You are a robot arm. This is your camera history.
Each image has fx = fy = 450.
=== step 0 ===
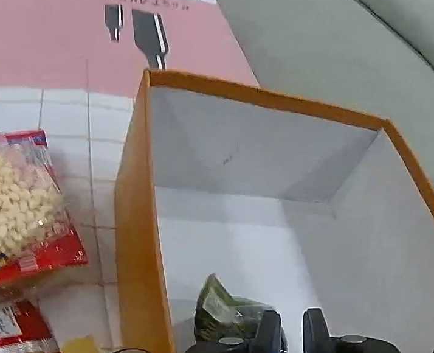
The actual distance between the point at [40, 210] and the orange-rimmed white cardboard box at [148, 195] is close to 0.073 m.
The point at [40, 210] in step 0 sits 0.238 m from the camera.
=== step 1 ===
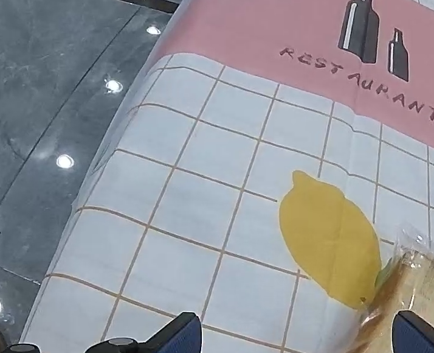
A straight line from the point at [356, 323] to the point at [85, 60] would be 0.782 m long.
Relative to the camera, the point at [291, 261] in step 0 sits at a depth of 0.348 m.
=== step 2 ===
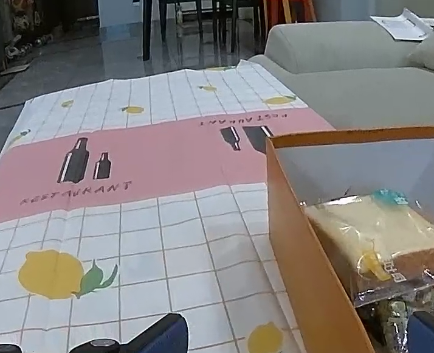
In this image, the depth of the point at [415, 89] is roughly 0.866 m.
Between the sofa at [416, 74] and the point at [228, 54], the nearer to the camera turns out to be the sofa at [416, 74].
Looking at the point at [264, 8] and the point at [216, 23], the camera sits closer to the point at [264, 8].
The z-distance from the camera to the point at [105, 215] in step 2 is 0.517 m.
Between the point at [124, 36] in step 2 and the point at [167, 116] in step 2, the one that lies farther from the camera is the point at [124, 36] in step 2.
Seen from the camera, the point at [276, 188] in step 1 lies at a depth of 0.289 m.
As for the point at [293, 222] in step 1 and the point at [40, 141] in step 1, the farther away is the point at [40, 141] in step 1.
